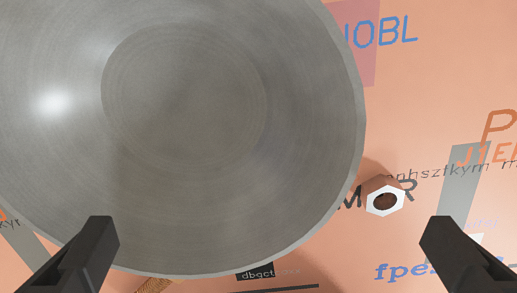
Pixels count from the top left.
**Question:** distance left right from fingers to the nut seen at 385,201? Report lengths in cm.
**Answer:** Right by 7 centimetres.

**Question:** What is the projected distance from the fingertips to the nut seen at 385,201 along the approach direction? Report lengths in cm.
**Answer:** 5 centimetres.

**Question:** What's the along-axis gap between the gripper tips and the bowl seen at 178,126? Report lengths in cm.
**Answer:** 5 centimetres.

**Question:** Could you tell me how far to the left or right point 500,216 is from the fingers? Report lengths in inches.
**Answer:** Right by 6 inches.

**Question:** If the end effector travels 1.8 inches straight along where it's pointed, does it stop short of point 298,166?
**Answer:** No.

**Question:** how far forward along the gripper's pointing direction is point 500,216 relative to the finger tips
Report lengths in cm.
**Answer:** 5 centimetres.

